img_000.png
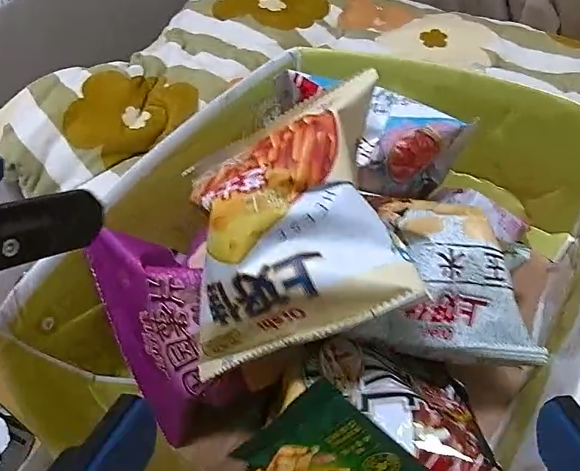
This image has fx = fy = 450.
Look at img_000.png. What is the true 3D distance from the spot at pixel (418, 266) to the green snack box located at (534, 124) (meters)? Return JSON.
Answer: {"estimate_m": 0.152}
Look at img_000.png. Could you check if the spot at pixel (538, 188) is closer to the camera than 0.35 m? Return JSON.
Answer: {"estimate": true}
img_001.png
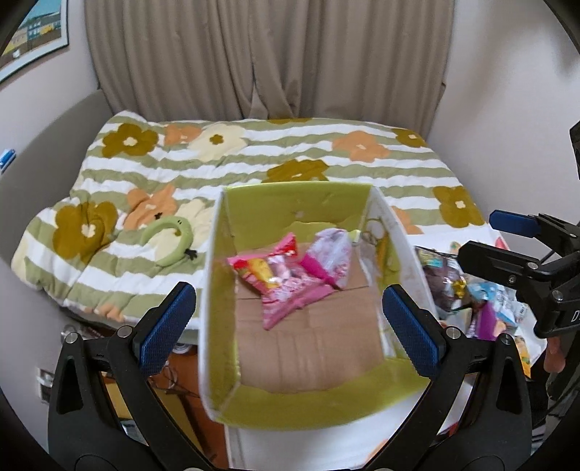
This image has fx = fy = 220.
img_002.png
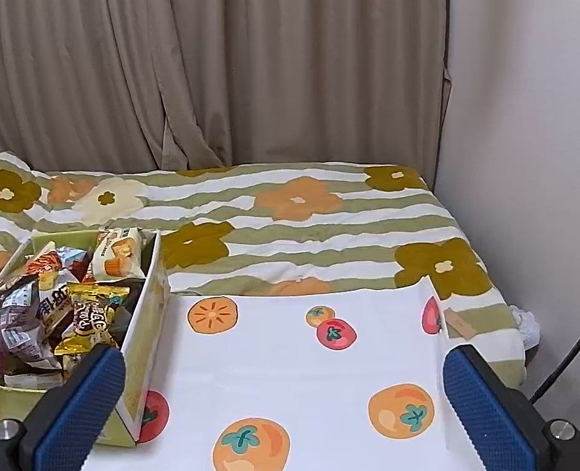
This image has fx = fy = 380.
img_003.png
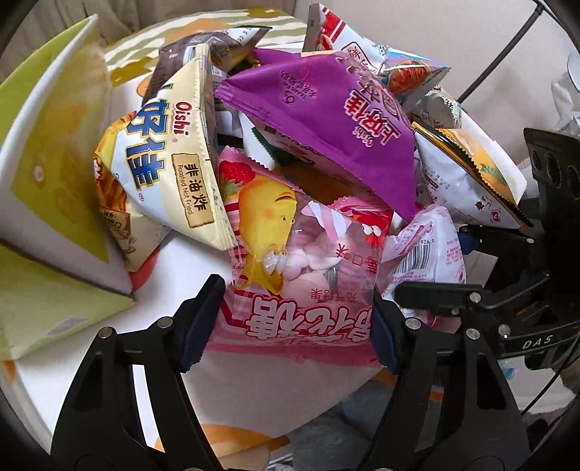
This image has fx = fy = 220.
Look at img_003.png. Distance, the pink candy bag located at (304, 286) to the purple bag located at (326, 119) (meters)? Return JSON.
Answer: {"estimate_m": 0.080}
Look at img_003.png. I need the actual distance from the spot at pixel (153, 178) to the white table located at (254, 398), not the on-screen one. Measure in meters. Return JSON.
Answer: {"estimate_m": 0.133}
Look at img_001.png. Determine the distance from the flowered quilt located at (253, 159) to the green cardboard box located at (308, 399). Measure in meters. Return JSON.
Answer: {"estimate_m": 0.929}
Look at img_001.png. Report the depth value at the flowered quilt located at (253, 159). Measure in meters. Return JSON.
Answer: {"estimate_m": 0.978}
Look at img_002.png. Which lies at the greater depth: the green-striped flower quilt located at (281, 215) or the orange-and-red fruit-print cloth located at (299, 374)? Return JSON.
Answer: {"estimate": "green-striped flower quilt"}
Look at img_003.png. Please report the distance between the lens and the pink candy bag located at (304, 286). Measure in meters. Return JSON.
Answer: {"estimate_m": 0.093}
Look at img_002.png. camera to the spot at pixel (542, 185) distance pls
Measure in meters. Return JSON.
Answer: {"estimate_m": 0.817}
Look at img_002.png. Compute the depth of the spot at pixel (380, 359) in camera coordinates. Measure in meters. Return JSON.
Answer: {"estimate_m": 0.497}
